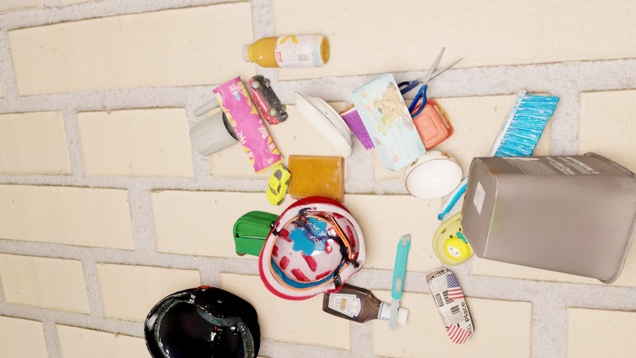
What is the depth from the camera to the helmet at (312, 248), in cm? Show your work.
Opposite edges: (259, 253), (366, 254)
Physical size parallel to the image plane: about 23.5 cm
Size in pixels = sqrt((366 - 259)^2 + (254 - 253)^2) = 107 px
Focal length: about 460 px
Distance from the camera = focal length * physical size / size in pixels = 460 * 23.5 / 107 = 101.0 cm
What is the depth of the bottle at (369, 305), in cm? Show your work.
Opposite edges: (324, 294), (407, 317)
Physical size parallel to the image plane: about 20.0 cm
Size in pixels = sqrt((407 - 324)^2 + (317 - 294)^2) = 86 px
Distance from the camera = focal length * physical size / size in pixels = 460 * 20.0 / 86 = 107.0 cm
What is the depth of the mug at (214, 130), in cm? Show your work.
Opposite edges: (197, 108), (220, 150)
Physical size parallel to the image plane: about 11.3 cm
Size in pixels = sqrt((220 - 197)^2 + (150 - 108)^2) = 48 px
Distance from the camera = focal length * physical size / size in pixels = 460 * 11.3 / 48 = 108.3 cm
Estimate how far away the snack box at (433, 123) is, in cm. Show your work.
Opposite edges: (427, 99), (445, 140)
Physical size parallel to the image plane: about 8.9 cm
Size in pixels = sqrt((445 - 427)^2 + (140 - 99)^2) = 45 px
Distance from the camera = focal length * physical size / size in pixels = 460 * 8.9 / 45 = 91.0 cm
